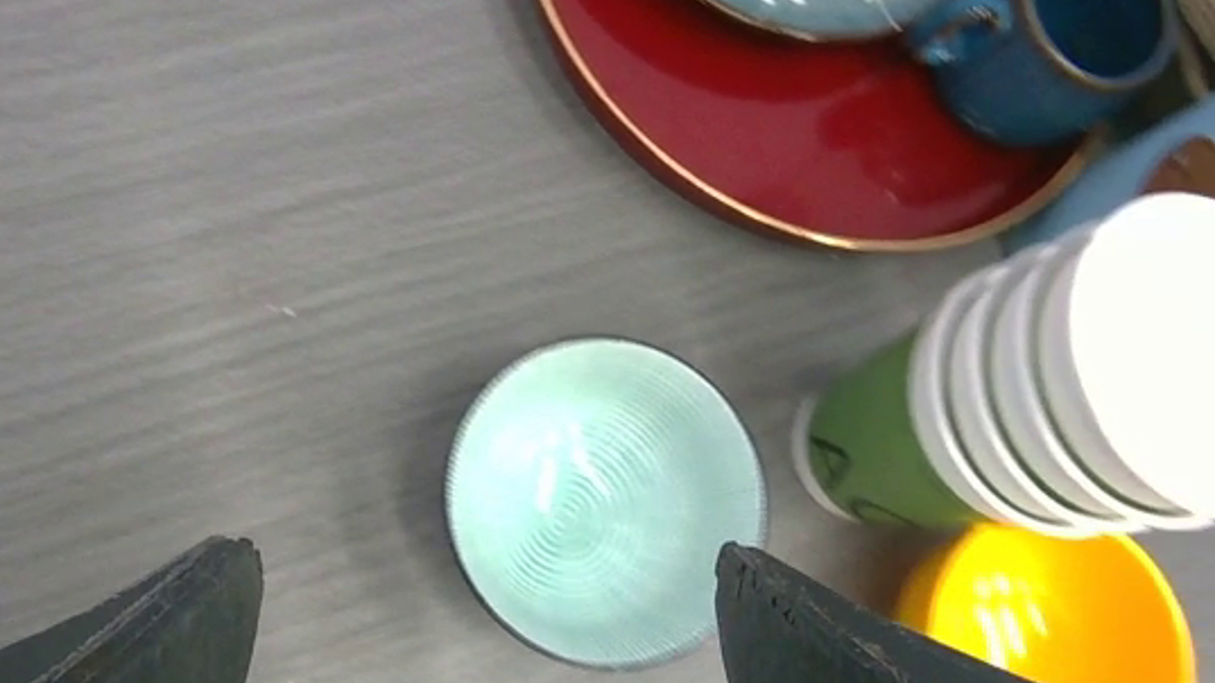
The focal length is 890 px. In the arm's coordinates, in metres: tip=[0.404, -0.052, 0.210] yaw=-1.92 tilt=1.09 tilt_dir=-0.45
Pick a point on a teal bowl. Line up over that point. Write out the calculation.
Teal bowl: at (605, 473)
Where the gripper would land: (394, 596)
Error right in the picture ≈ 0.080 m
Error up in the picture ≈ 0.047 m
Picture right, in the arm's axes = (cos(yaw), sin(yaw)) = (cos(-1.92), sin(-1.92)) = (-0.342, -0.940)
Picture up, in the arm's axes = (-sin(yaw), cos(yaw)) = (0.940, -0.342)
Move = error right * picture right + error up * picture up = 0.080 * (-0.342, -0.940) + 0.047 * (0.940, -0.342) = (0.017, -0.091) m
Target = tip + move = (0.404, -0.052) + (0.017, -0.091) = (0.421, -0.143) m
Length of the move = sqrt(0.017^2 + (-0.091)^2) = 0.093 m
Lined up before moving (within 0.02 m)? 0.093 >= 0.02, so no
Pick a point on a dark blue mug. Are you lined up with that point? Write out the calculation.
Dark blue mug: at (1037, 50)
Where the gripper would land: (394, 596)
Error right in the picture ≈ 0.254 m
Error up in the picture ≈ 0.221 m
Picture right, in the arm's axes = (cos(yaw), sin(yaw)) = (cos(-1.92), sin(-1.92)) = (-0.342, -0.940)
Picture up, in the arm's axes = (-sin(yaw), cos(yaw)) = (0.940, -0.342)
Move = error right * picture right + error up * picture up = 0.254 * (-0.342, -0.940) + 0.221 * (0.940, -0.342) = (0.121, -0.314) m
Target = tip + move = (0.404, -0.052) + (0.121, -0.314) = (0.525, -0.366) m
Length of the move = sqrt(0.121^2 + (-0.314)^2) = 0.337 m
Lined up (within 0.02 m)? 0.337 >= 0.02, so no
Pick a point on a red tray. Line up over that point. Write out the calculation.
Red tray: at (826, 145)
Where the gripper would land: (394, 596)
Error right in the picture ≈ 0.191 m
Error up in the picture ≈ 0.204 m
Picture right, in the arm's axes = (cos(yaw), sin(yaw)) = (cos(-1.92), sin(-1.92)) = (-0.342, -0.940)
Picture up, in the arm's axes = (-sin(yaw), cos(yaw)) = (0.940, -0.342)
Move = error right * picture right + error up * picture up = 0.191 * (-0.342, -0.940) + 0.204 * (0.940, -0.342) = (0.126, -0.249) m
Target = tip + move = (0.404, -0.052) + (0.126, -0.249) = (0.530, -0.301) m
Length of the move = sqrt(0.126^2 + (-0.249)^2) = 0.279 m
Lined up before moving (within 0.02 m)? 0.279 >= 0.02, so no
